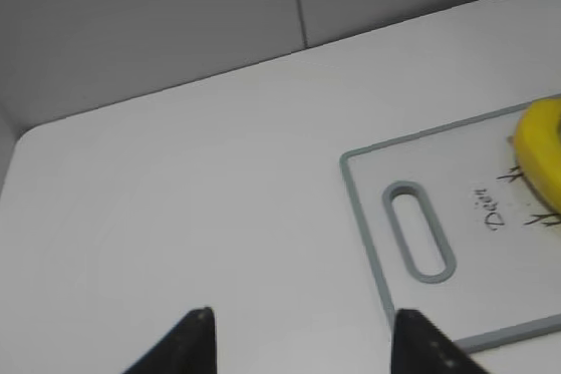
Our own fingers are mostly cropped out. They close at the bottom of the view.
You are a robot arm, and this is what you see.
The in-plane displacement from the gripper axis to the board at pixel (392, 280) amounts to 80 mm to the right and 122 mm down.
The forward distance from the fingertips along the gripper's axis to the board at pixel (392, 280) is 262 mm.
